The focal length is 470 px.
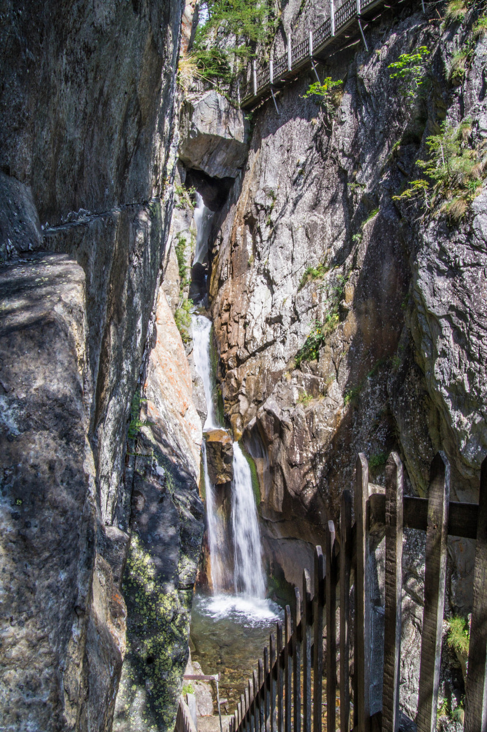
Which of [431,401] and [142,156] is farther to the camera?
[431,401]

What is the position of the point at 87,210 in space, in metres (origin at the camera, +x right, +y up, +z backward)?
(-0.66, 0.66, -2.01)

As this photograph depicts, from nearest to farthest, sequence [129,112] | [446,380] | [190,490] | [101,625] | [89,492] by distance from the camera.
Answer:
1. [89,492]
2. [101,625]
3. [129,112]
4. [190,490]
5. [446,380]

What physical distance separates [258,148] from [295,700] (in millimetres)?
14391

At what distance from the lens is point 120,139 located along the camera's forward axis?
7.87ft

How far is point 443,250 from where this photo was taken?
6.77m

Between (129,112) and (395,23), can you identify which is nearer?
(129,112)

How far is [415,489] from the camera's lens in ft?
23.4

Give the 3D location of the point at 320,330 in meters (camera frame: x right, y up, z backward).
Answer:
(1.73, 0.79, -10.63)

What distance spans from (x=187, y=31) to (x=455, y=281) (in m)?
5.18

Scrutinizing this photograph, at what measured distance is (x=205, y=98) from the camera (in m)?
13.9

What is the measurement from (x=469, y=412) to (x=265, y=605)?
7021 mm

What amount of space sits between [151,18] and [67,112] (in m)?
1.28

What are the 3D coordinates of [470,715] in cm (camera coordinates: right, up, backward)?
(64, -99, -134)

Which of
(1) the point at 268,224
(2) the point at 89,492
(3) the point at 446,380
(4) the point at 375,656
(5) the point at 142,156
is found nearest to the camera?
(2) the point at 89,492

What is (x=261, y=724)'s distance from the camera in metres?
3.37

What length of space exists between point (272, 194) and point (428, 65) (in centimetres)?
499

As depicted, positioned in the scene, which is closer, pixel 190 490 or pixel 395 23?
pixel 190 490

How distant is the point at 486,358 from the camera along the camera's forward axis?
19.7ft

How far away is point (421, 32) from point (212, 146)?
6.40m

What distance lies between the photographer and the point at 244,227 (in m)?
13.9

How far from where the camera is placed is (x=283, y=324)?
11.8 metres

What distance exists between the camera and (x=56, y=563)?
0.91 meters
